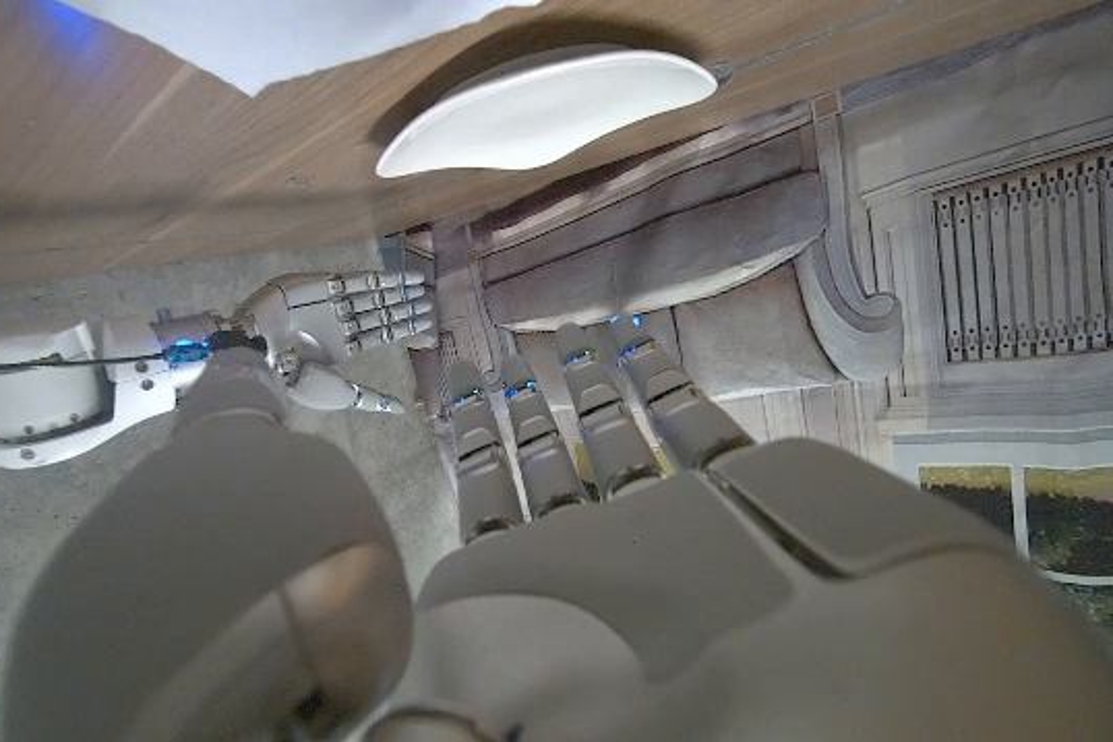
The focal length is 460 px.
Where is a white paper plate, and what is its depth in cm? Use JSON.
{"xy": [543, 108], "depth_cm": 30.6}
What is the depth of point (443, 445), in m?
1.104
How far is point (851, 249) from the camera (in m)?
0.572
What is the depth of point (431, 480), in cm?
118.5
